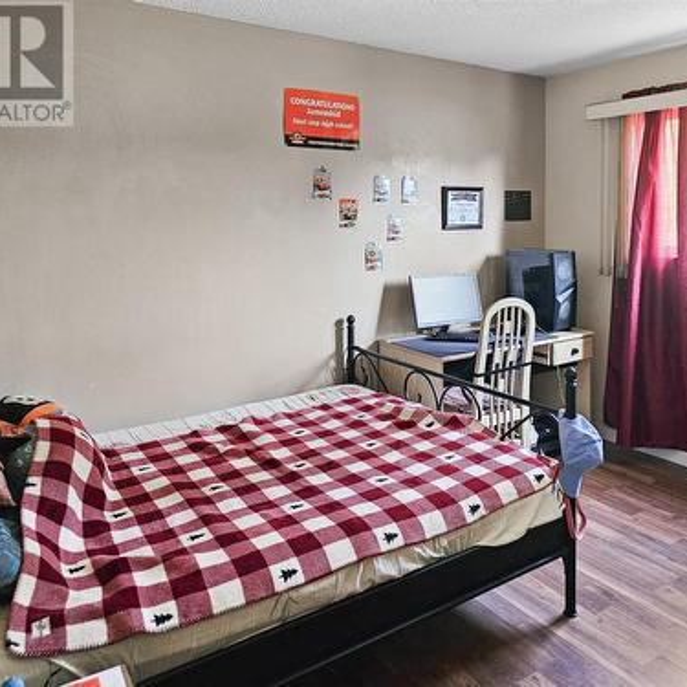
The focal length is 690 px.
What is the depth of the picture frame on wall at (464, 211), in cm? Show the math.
Edges: (461, 186), (461, 230)
Actual size ≈ 26.5 cm
Size in pixels = 230 - 186 = 44 px
Depth = focal length × actual size / size in pixels = 690 × 26.5 / 44 = 415.6 cm
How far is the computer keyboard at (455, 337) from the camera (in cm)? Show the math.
Edges: (426, 336), (478, 336)
Actual size ≈ 29.4 cm
Size in pixels = 478 - 426 = 52 px
Depth = focal length × actual size / size in pixels = 690 × 29.4 / 52 = 390.1 cm
